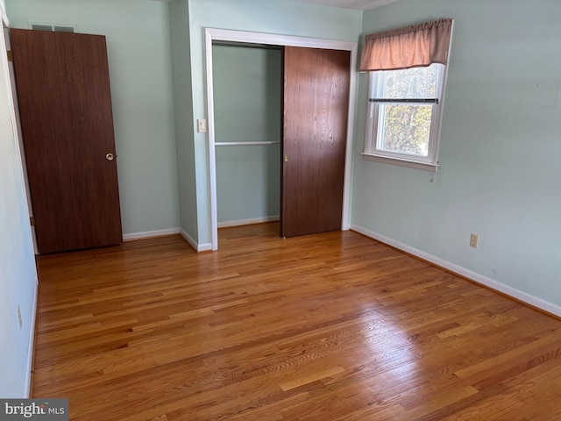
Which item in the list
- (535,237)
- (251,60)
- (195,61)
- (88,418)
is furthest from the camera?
(251,60)

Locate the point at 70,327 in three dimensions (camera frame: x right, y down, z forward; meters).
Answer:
(-1.37, 0.76, 2.61)

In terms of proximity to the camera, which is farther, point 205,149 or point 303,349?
point 205,149

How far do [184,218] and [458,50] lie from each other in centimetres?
310

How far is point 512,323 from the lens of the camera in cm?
273

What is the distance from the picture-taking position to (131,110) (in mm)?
4098

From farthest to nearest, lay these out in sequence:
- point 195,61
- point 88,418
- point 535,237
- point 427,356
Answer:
point 195,61, point 535,237, point 427,356, point 88,418

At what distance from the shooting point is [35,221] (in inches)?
149

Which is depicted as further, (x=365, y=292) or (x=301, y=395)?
(x=365, y=292)

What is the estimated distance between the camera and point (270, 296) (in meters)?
3.08

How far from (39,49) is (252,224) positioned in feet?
9.27

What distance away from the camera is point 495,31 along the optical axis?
2.98m

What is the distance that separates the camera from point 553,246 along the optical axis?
2.79 meters

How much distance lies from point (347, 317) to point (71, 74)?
319 centimetres

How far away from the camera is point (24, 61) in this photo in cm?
342

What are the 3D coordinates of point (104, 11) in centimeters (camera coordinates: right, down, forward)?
(-166, -187, 377)

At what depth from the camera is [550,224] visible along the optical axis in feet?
9.12

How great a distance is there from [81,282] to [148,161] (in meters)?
1.52

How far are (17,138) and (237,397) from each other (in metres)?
2.68

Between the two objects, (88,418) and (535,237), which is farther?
(535,237)

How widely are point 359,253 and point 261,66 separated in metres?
2.47

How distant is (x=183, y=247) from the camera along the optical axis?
4.14m

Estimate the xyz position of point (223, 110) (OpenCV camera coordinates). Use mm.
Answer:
(-665, -1152, 4621)
